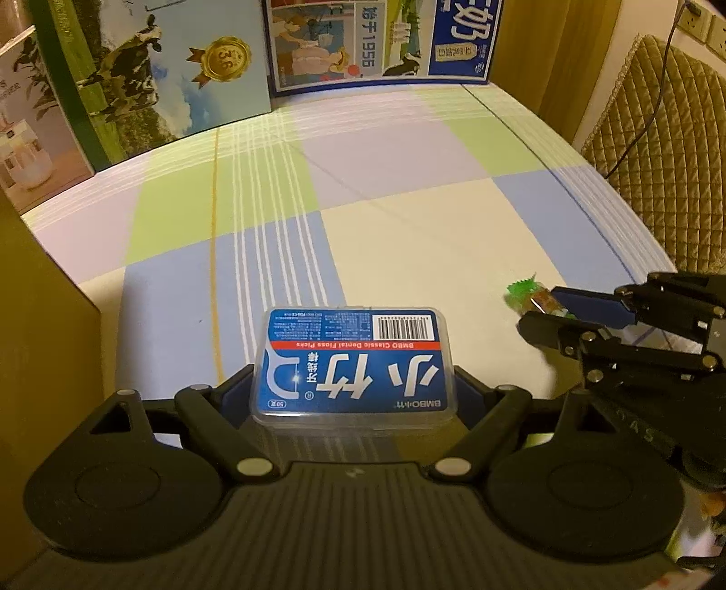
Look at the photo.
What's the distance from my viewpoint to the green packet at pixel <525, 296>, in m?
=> Somewhere near 0.177 m.
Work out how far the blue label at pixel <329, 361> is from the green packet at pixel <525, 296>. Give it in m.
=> Around 0.119 m, point to point.
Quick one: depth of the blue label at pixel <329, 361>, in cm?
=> About 13.3 cm.
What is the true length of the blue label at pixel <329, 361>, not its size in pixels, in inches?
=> My estimate is 2.9 in.
